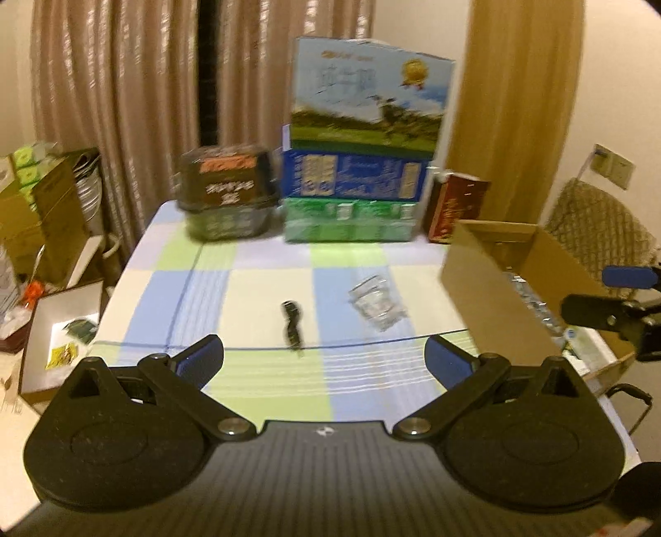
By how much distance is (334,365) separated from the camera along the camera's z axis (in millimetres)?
387

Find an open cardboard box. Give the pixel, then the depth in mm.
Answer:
(488,285), 393 mm

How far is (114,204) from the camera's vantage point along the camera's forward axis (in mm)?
1315

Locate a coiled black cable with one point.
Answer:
(292, 326)

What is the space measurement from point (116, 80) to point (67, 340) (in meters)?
1.19

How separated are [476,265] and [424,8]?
34.38 inches

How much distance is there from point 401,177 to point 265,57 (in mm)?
1064

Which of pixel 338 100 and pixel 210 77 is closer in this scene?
pixel 338 100

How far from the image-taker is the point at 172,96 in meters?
1.17

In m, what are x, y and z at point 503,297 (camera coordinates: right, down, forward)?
(0.234, 0.045, 0.354)

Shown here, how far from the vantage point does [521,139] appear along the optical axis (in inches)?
29.33

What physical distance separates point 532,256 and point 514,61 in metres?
0.56

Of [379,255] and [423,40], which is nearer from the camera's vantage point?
[379,255]

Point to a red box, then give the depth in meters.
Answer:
(457, 211), 0.587 meters

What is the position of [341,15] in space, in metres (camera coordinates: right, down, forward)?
(0.074, -1.166, 1.105)

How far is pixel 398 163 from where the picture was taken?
53.2 cm

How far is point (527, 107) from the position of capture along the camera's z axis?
68.2 centimetres

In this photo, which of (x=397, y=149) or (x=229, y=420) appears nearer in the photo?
(x=229, y=420)

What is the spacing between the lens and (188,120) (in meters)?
1.23

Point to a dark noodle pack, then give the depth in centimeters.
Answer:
[227,190], 51.3 centimeters

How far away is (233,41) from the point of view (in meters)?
1.08

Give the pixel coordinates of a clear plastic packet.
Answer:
(377,306)

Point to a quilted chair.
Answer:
[599, 223]
